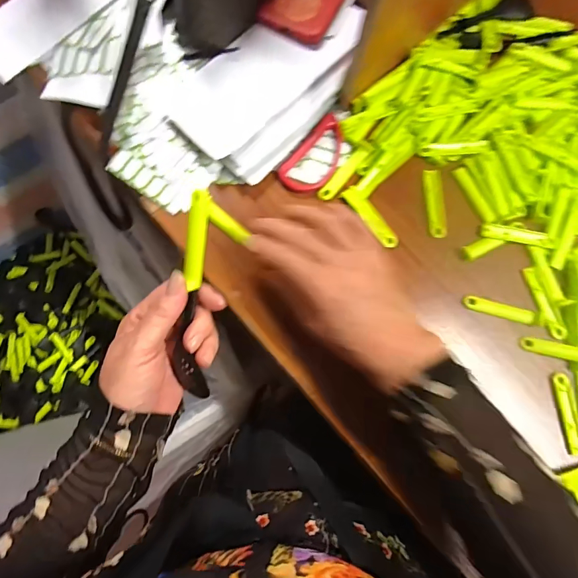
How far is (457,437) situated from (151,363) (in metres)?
0.224

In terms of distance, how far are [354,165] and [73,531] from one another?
16.43 inches

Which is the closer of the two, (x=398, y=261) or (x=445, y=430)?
(x=445, y=430)

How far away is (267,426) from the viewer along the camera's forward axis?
51.4cm

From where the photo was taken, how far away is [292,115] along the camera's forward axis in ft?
1.330

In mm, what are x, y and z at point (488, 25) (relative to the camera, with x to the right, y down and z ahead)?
(231, -308, 477)

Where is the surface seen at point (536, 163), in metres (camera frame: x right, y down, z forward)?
(0.267, -0.137, 0.453)

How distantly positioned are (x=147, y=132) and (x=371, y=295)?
0.290 m

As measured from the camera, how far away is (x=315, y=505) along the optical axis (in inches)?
16.34

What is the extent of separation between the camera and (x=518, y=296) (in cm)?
43.0

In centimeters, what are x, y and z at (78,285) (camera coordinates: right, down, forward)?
(-51.7, -0.8, 92.6)

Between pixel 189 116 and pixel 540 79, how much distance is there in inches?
15.65

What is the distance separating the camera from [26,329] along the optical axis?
889 mm

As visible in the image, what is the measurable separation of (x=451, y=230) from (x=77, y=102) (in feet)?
1.384

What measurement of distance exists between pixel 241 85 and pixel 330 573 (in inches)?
17.94

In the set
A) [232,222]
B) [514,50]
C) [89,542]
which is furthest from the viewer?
[514,50]

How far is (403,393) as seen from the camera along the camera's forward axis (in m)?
0.310

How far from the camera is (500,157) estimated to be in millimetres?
445

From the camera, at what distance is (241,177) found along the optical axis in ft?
1.323

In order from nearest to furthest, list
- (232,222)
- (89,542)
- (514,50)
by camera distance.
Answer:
(89,542) < (232,222) < (514,50)

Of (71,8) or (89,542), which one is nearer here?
(89,542)

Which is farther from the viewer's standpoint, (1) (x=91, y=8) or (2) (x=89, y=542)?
(1) (x=91, y=8)

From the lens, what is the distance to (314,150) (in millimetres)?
434
